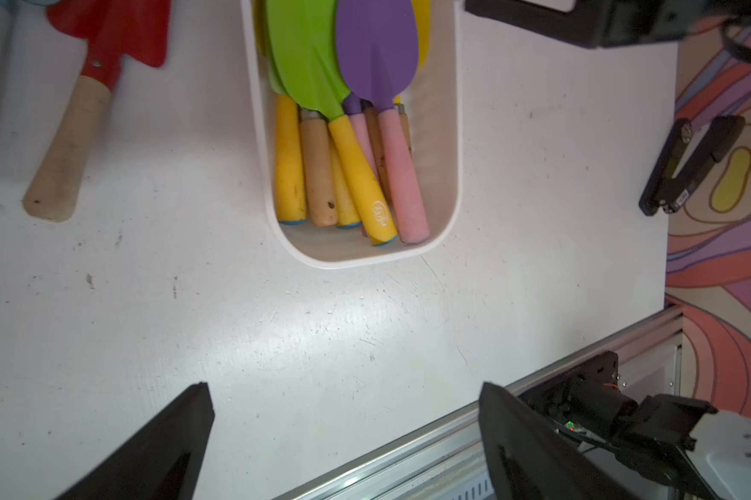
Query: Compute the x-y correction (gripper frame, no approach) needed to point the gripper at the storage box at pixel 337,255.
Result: It's 0.4 cm to the left and 2.0 cm down in the gripper's frame.
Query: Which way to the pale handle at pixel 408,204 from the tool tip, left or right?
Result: Right, no doubt.
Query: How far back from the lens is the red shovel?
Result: I'd estimate 19.9 cm.
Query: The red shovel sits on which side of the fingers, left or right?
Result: I'd say left.
